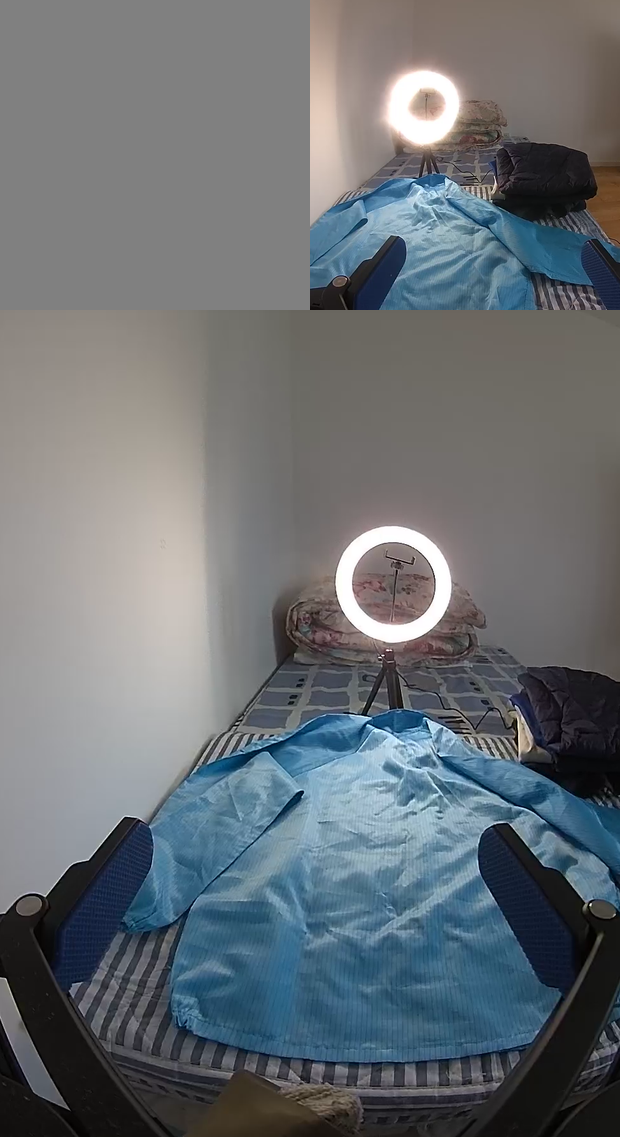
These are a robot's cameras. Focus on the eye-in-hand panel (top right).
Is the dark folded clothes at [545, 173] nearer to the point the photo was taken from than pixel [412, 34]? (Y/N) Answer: Y.
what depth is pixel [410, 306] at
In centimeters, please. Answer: 31.7 cm, roughly.
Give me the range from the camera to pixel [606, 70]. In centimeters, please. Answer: It's 160.7 cm away.
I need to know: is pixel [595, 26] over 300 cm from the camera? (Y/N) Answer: N.
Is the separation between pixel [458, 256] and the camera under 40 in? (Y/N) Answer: Y.
